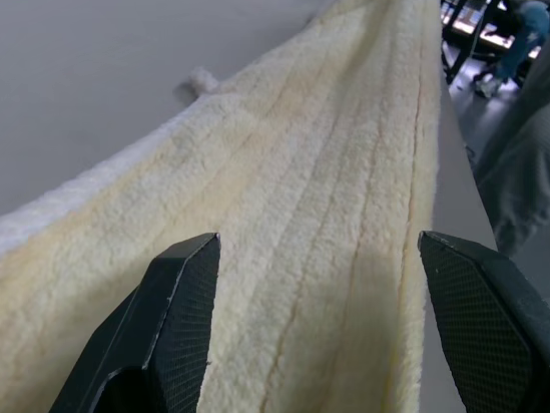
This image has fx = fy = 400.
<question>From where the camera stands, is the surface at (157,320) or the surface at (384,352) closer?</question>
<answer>The surface at (157,320).</answer>
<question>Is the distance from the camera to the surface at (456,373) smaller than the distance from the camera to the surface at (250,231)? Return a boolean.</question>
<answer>True</answer>
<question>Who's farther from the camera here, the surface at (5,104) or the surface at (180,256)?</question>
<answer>The surface at (5,104).</answer>
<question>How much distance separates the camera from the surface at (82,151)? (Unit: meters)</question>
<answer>0.151 m.</answer>
